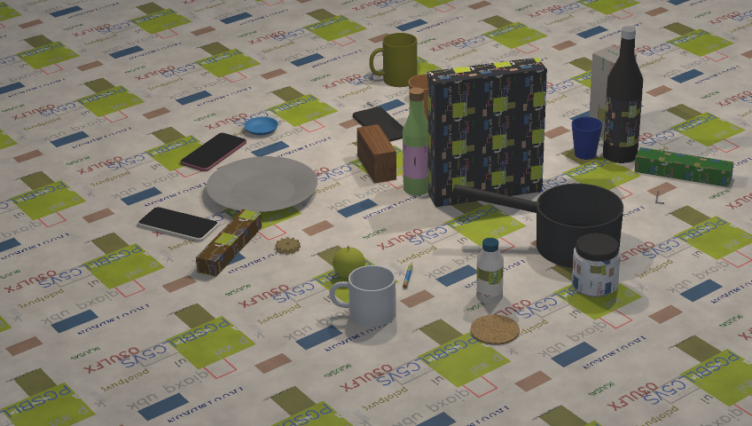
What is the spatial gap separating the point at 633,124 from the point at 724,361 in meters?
0.739

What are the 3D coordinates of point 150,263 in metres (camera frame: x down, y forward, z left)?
(0.099, 3.084, 0.447)

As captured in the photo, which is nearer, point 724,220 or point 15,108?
point 724,220

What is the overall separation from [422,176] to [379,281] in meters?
0.409

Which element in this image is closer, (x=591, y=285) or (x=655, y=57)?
(x=591, y=285)

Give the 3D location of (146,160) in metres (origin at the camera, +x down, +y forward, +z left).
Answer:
(-0.117, 3.446, 0.508)

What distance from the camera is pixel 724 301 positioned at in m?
2.928

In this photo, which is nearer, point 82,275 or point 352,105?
point 82,275

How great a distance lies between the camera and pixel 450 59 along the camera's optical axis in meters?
3.853

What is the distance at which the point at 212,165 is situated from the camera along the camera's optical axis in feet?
11.170

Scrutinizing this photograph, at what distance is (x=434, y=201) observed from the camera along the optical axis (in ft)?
10.640

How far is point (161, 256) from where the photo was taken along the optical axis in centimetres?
310.3

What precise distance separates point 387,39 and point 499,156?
63.8 cm

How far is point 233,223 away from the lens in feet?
10.294

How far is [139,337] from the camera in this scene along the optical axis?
2.867 metres

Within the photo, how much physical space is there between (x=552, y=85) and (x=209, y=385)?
135.7 centimetres

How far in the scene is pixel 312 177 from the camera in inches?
130.84
